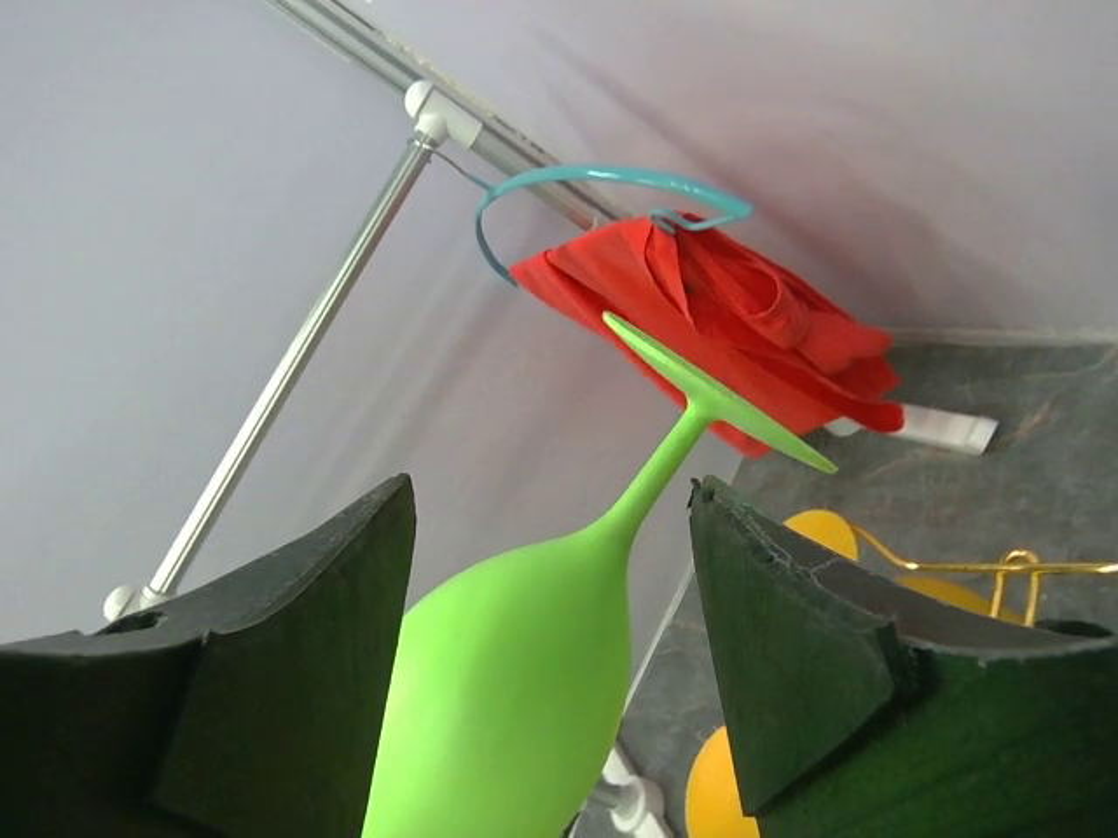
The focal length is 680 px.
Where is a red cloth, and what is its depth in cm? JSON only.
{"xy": [746, 322], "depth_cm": 53.2}
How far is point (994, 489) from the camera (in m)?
0.583
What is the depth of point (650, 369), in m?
0.702
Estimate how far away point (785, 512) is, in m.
0.780
